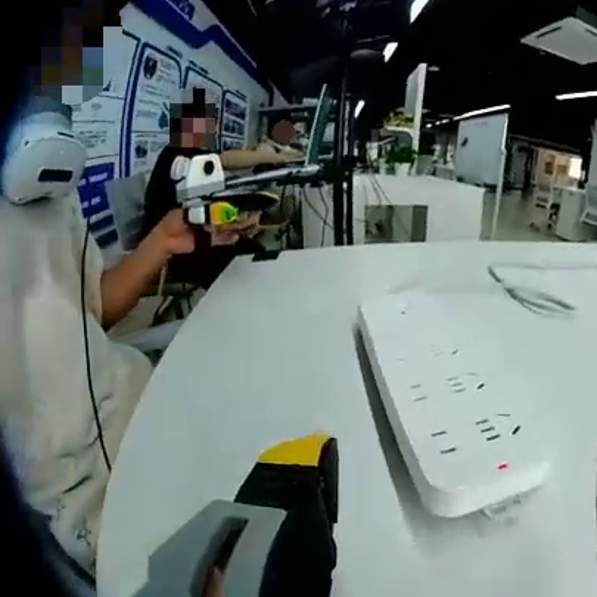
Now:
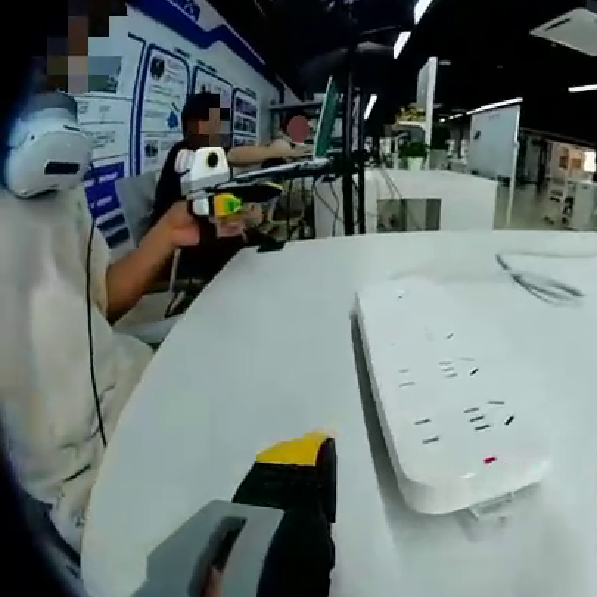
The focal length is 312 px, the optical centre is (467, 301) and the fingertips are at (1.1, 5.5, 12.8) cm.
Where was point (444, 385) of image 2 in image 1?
[454, 399]
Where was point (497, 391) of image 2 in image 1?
[504, 404]
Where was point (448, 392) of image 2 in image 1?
[459, 406]
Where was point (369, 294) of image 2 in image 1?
[371, 307]
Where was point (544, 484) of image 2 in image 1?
[545, 487]
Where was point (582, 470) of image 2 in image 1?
[579, 475]
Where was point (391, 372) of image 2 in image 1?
[403, 386]
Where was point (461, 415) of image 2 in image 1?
[473, 426]
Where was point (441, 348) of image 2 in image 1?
[448, 363]
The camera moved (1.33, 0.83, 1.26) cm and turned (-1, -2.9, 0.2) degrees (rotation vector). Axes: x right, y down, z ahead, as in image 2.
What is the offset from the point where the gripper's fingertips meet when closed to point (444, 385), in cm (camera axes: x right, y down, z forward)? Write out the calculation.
Same point in image 1: (454, 399)
Lens distortion: small
Without the rotation = (454, 399) rotated by (1, 2.9, -0.2) degrees = (470, 393)
Disparity in x = 470 − 444 = 26 px
Pixels from centre = 470 − 467 = 3 px
Depth = (focal length × move right − pixels from centre × move ahead) / disparity = (312 × 1.33 − 3 × 1.26) / 26 = (414.96 − 3.78) / 26 = 411.18 / 26 = 15.8 cm
Right of the camera ≈ -1.2 cm
Down from the camera ≈ 4.4 cm
From the fingertips = (right, down, depth) − fingertips = (-1.2, 4.4, 15.8) − (1.1, 5.5, 12.8) = (-2.3, -1.1, 3.0) cm
Is that point where the fingertips would close? no
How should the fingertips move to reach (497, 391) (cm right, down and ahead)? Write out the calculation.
Same point in image 1: (504, 404)
Lens distortion: small
Without the rotation = (504, 404) rotated by (1, 2.9, -0.2) degrees = (520, 399)
Disparity in x = 520 − 497 = 23 px
Pixels from centre = 520 − 467 = 53 px
Depth = (focal length × move right − pixels from centre × move ahead) / disparity = (312 × 1.33 − 53 × 1.26) / 23 = (414.96 − 66.78) / 23 = 348.18 / 23 = 15.1 cm
Right of the camera ≈ 1.5 cm
Down from the camera ≈ 4.5 cm
From the fingertips = (right, down, depth) − fingertips = (1.5, 4.5, 15.1) − (1.1, 5.5, 12.8) = (0.4, -1.0, 2.3) cm
Is that point where the fingertips would close? no
